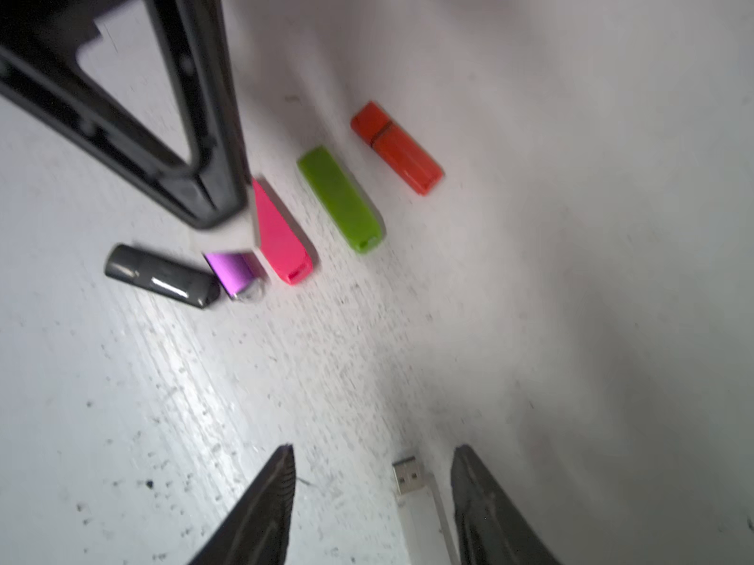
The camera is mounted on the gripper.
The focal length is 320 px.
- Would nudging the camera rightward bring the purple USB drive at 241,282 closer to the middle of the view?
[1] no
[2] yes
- [1] no
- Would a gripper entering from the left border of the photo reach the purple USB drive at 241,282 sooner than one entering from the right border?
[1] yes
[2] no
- [1] yes
